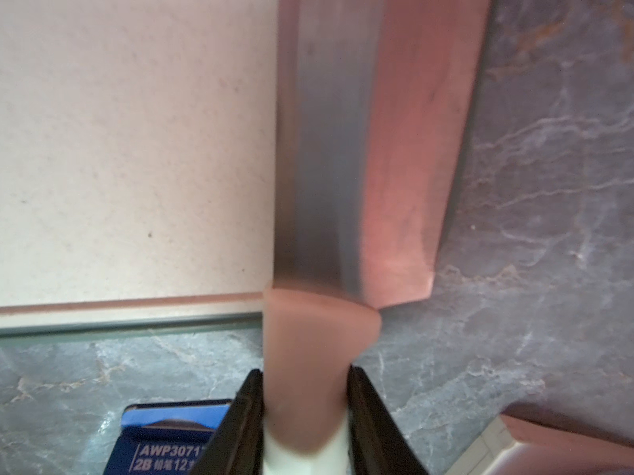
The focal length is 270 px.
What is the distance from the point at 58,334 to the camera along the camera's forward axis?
88 millimetres

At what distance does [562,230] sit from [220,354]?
0.131 metres

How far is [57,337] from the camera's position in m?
0.090

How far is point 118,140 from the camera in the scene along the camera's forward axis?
0.063 m

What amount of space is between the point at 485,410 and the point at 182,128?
0.168 metres

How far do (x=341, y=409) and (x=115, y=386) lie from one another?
88 millimetres

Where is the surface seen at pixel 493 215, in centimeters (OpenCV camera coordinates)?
(5.9, -0.7, 9.3)

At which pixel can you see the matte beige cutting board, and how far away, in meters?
(92, 144), 0.063 meters

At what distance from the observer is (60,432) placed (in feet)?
0.350

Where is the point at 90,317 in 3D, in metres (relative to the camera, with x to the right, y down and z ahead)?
(-0.071, 0.023, 0.080)

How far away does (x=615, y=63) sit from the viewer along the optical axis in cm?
7.9

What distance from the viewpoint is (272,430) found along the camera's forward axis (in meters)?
0.083

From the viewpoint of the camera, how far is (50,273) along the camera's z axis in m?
0.073

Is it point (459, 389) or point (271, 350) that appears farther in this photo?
point (459, 389)

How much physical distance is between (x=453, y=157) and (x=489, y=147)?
0.46 inches

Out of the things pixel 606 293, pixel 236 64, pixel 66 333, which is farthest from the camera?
pixel 606 293

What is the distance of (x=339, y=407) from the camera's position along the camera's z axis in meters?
0.085

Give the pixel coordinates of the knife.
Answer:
(339, 164)

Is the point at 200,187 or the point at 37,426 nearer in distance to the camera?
the point at 200,187
